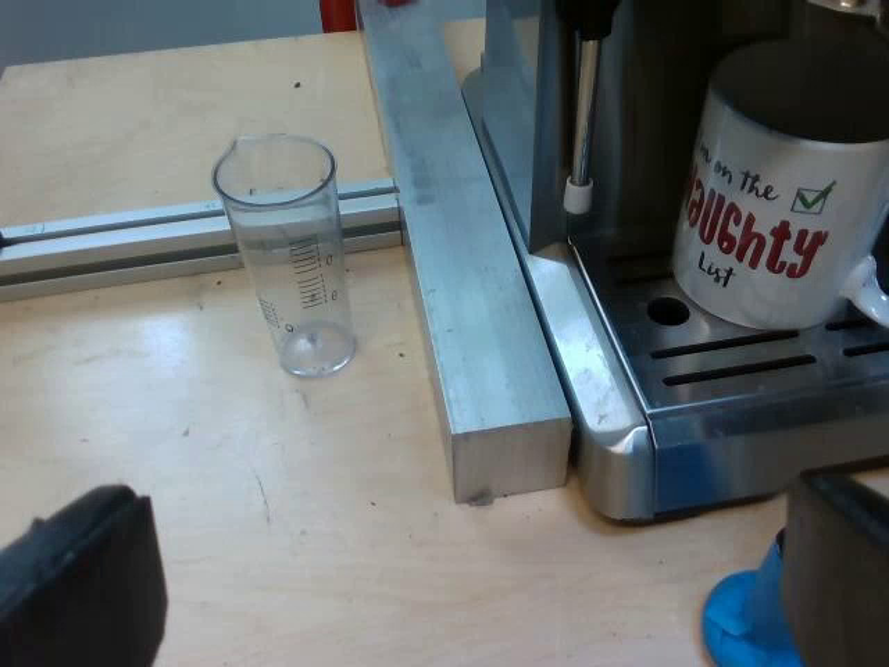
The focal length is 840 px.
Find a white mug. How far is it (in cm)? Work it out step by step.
Location: (778, 181)
Opposite edges: (758, 328), (821, 40)
Span in the image = sqrt((821 - 758)**2 + (328 - 40)**2) = 295 px
Physical span ~ 11.6 cm
Distance = focal length * physical span / span in the image = 840 * 11.6 / 295 = 33.0 cm
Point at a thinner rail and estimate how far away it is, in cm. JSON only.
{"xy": [140, 236], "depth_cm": 45.9}
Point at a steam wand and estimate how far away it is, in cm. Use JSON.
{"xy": [579, 124], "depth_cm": 35.7}
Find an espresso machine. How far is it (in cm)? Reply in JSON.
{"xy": [611, 416], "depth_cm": 34.0}
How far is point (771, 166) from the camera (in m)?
0.307
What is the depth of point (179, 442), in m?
0.405
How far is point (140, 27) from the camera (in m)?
0.756
